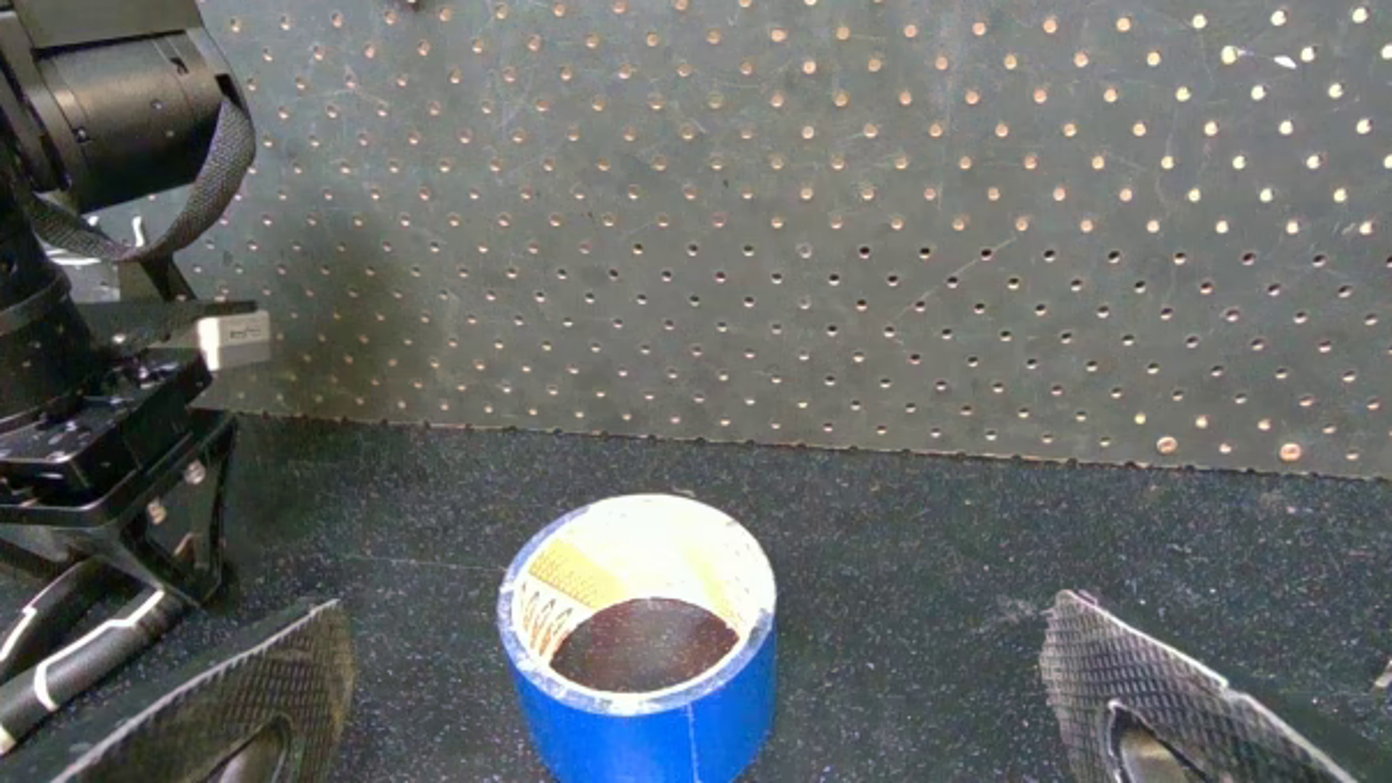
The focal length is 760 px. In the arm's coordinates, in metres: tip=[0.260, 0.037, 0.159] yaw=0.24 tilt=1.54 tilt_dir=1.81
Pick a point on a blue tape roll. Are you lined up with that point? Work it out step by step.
Blue tape roll: at (641, 634)
Where the gripper would land if it went straight down: below the image
Gap right in the image ≈ -0.032 m
Gap up in the image ≈ 0.129 m
Image right, in the arm's axes = (cos(yaw), sin(yaw)) = (cos(0.24), sin(0.24)) = (0.971, 0.238)
Image up, in the arm's axes = (-sin(yaw), cos(yaw)) = (-0.238, 0.971)
Move = gap right × image right + gap up × image up = -0.032 × (0.971, 0.238) + 0.129 × (-0.238, 0.971) = (-0.062, 0.118) m
New position = tip + move = (0.260, 0.037) + (-0.062, 0.118) = (0.198, 0.155) m
Distance to move = √((-0.062)² + 0.118²) = 0.133 m
Lined up (within 0.02 m)? 0.133 ≥ 0.02, so no
